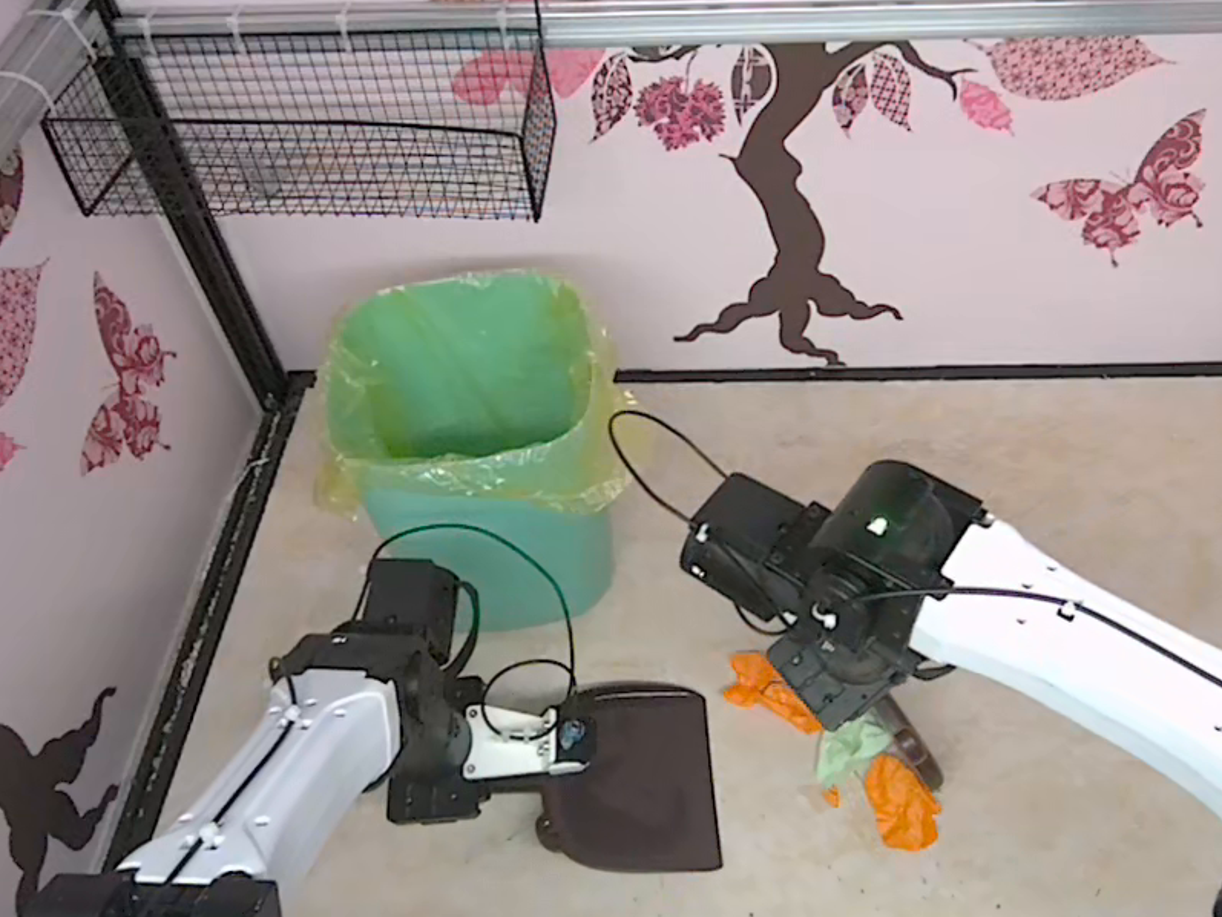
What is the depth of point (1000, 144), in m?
1.07
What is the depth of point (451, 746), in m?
0.76
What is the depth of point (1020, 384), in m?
1.23
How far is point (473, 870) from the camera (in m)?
0.89
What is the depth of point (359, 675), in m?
0.61
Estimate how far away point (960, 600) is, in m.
0.51
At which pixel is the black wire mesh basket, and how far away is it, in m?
(347, 101), 0.964 m
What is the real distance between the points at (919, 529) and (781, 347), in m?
0.75
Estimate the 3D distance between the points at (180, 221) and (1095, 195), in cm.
89.7
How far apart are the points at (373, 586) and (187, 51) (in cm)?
52.4
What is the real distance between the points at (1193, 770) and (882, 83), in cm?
72.7
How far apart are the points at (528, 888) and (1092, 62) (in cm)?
86.6
